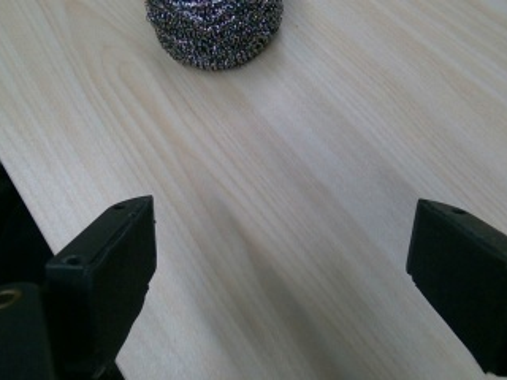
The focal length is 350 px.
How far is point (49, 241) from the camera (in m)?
0.146
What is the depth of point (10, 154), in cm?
15.8
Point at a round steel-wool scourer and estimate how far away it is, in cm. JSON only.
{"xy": [214, 34], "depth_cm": 14.1}
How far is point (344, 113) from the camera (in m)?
0.154
